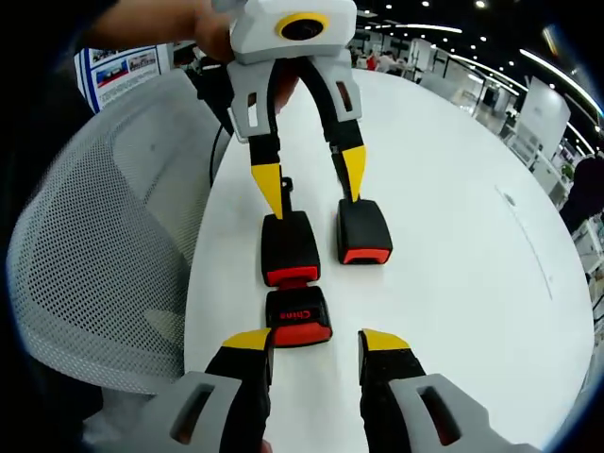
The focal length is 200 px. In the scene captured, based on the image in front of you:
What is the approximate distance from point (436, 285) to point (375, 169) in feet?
0.657

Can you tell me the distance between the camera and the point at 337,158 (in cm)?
15.8

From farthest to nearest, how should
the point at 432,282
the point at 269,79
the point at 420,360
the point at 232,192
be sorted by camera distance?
1. the point at 232,192
2. the point at 432,282
3. the point at 420,360
4. the point at 269,79

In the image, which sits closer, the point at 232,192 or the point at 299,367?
the point at 299,367

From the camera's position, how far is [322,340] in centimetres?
14.1

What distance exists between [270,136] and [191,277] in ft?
0.536

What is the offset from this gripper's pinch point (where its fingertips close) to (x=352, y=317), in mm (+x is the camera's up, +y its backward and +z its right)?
(-15, -45, 37)

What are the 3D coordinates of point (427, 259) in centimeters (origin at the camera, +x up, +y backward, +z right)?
(-2.9, -20.5, 14.0)

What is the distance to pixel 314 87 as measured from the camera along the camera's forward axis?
134mm

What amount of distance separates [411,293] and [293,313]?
12.5 centimetres

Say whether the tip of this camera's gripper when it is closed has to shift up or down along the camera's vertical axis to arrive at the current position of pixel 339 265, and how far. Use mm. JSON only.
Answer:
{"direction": "up", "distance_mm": 30}

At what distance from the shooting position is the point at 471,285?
18.3 cm

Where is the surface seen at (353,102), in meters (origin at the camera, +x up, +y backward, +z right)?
(0.108, -0.135, 0.037)

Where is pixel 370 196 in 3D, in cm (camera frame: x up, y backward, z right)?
(5.1, -26.1, 8.5)

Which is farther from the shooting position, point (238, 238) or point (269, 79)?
point (238, 238)

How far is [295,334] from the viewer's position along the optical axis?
13.6 centimetres

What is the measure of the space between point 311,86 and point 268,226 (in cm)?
13.5

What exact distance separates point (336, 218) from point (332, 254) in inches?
1.92

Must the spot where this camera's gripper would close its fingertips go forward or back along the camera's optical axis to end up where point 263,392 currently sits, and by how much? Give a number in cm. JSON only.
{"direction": "back", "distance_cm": 6.5}

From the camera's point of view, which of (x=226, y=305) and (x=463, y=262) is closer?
(x=226, y=305)

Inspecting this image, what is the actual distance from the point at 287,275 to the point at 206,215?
0.147 meters

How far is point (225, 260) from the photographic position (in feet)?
0.661

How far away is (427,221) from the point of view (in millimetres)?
239

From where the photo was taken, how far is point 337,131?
0.143 meters

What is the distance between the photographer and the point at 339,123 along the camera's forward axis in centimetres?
14.1

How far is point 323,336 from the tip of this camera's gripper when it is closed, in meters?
0.021

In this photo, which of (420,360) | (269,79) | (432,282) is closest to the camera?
(269,79)
